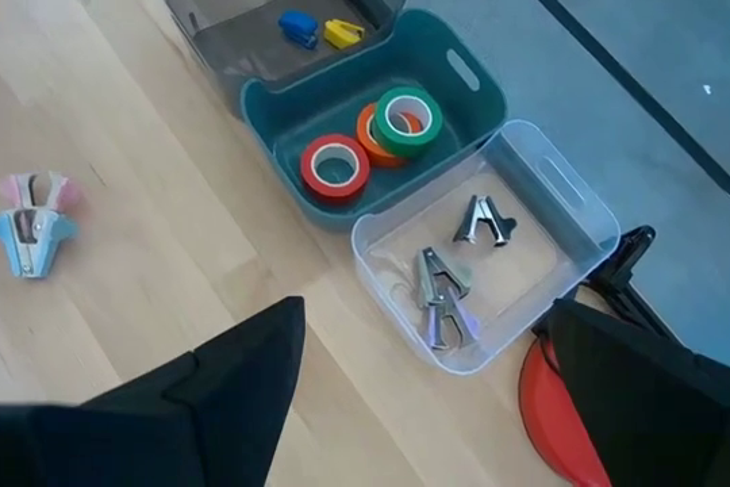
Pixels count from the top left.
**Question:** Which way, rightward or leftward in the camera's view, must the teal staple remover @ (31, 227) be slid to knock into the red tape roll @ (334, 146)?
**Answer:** rightward

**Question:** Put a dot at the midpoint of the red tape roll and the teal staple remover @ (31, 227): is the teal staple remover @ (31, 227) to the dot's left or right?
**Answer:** left

